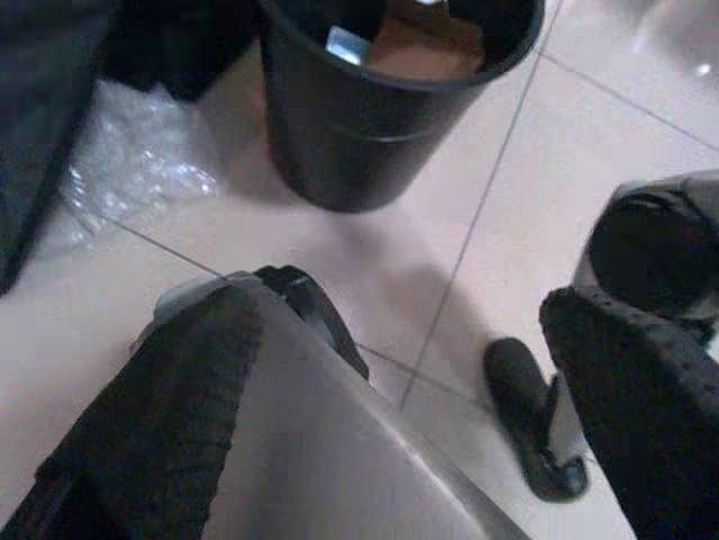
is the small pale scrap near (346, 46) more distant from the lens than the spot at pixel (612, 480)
Yep
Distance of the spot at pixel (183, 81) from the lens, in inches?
21.1 inches
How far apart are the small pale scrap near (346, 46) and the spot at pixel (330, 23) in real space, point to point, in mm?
30 millimeters
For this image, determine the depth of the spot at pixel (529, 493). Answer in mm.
540 millimeters
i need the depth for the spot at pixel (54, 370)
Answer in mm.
455 millimeters
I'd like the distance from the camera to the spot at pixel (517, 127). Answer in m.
0.685 meters
